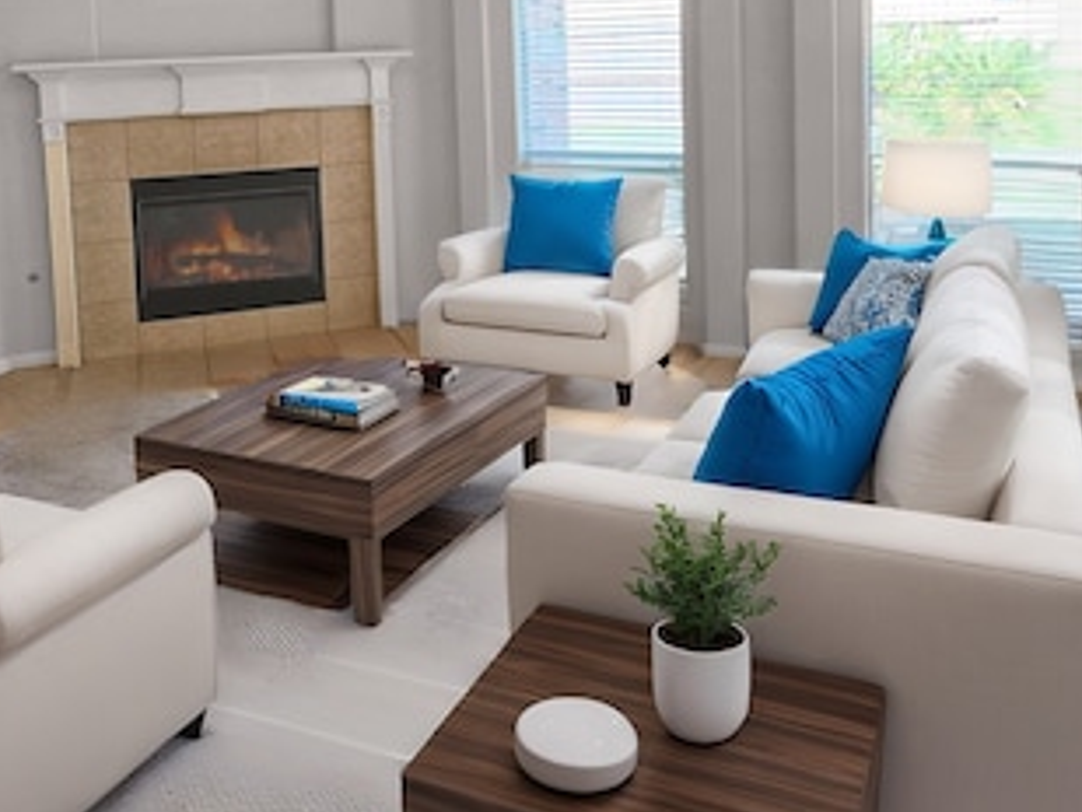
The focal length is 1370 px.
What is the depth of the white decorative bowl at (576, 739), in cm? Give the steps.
Edge pixels: (512, 746), (639, 746)
Real size ≈ 18.3 cm
Size in the image = 639 − 512 = 127 px
Distance = focal length × real size / size in the image = 1370 × 18.3 / 127 = 197.4 cm
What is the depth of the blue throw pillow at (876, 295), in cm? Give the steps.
Edge pixels: (821, 336), (932, 264)
Real size ≈ 41.0 cm
Size in the image = √((932 − 821)² + (336 − 264)²) = 132 px
Distance = focal length × real size / size in the image = 1370 × 41.0 / 132 = 425.5 cm
